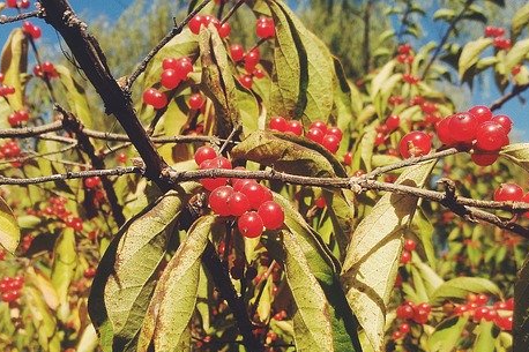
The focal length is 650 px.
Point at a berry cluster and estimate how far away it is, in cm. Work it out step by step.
Position in the image: (239, 197)
Edges: (195, 155), (276, 229)
Size in the image = sqrt((276 - 195)^2 + (229 - 155)^2) = 110 px
True size ≈ 2.4 cm
Depth = focal length * true size / size in the image = 650 * 2.4 / 110 = 14.2 cm
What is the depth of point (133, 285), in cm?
14.3
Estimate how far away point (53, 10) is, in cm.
12.2
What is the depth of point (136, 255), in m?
0.144
